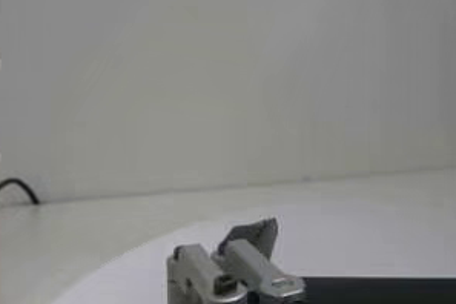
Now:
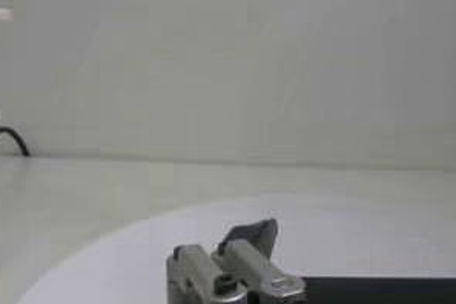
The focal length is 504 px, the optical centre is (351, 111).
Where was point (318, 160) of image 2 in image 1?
[315, 173]
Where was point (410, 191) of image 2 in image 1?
[405, 190]
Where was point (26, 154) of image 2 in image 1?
[36, 202]
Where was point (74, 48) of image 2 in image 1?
[69, 94]
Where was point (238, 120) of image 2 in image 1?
[233, 143]
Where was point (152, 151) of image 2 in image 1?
[155, 183]
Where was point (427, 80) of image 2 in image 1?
[409, 82]
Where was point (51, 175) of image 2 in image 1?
[59, 218]
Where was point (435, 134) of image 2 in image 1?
[424, 133]
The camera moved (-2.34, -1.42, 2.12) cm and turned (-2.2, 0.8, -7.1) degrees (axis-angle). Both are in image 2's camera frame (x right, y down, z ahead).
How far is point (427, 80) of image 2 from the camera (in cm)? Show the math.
In image 1: (409, 82)
Lens distortion: small
With the camera's turn undone = (409, 82) rotated by (2.2, -0.8, 7.1) degrees = (406, 70)
Disparity in x = 406 - 427 = -21 px
Pixels from centre = 406 - 351 = 55 px
Depth = (focal length * move right - pixels from centre * move ahead) / disparity = (504 * (-2.34) - 55 * 2.12) / (-21) = (-1179.36 - 116.6) / (-21) = -1295.96 / (-21) = 61.7 cm
